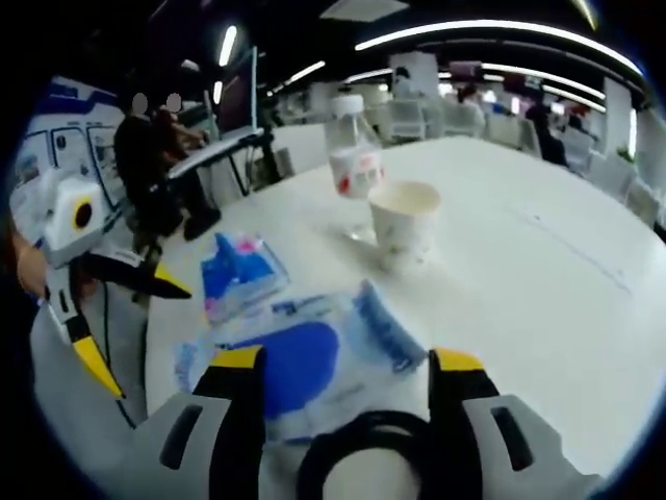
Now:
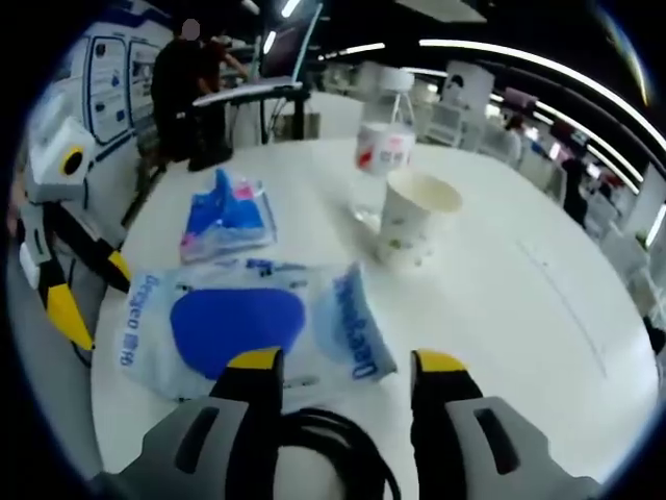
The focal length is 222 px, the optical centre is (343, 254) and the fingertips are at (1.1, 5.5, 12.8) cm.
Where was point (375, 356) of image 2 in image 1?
[406, 350]
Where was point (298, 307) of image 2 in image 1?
[330, 332]
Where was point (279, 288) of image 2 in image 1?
[308, 320]
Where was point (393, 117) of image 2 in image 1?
[356, 140]
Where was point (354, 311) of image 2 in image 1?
[378, 320]
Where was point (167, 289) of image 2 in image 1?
[206, 351]
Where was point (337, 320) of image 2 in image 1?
[366, 331]
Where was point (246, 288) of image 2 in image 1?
[279, 329]
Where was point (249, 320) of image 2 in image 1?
[291, 355]
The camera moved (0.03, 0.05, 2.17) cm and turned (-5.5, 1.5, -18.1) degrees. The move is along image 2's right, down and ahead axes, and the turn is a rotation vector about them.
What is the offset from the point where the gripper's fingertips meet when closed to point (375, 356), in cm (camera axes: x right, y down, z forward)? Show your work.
Match in image 1: (406, 350)
Lens distortion: too large to triangulate
Depth ≈ 11.9 cm
Right of the camera ≈ 1.9 cm
Down from the camera ≈ 6.0 cm
Offset = (right, down, depth) - fingertips = (1.9, 6.0, 11.9) - (1.1, 5.5, 12.8) = (0.8, 0.5, -0.9) cm
Between the fingers? yes
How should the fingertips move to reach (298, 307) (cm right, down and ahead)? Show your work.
Match in image 1: (330, 332)
Lens distortion: small
Without the rotation = (330, 332) rotated by (5.5, -1.5, 18.1) degrees = (305, 301)
Parallax in x = 305 - 298 = 7 px, too small to triangulate
Depth ≈ 15.5 cm
Right of the camera ≈ -3.3 cm
Down from the camera ≈ 3.9 cm
Offset = (right, down, depth) - fingertips = (-3.3, 3.9, 15.5) - (1.1, 5.5, 12.8) = (-4.4, -1.6, 2.7) cm
Between the fingers? no
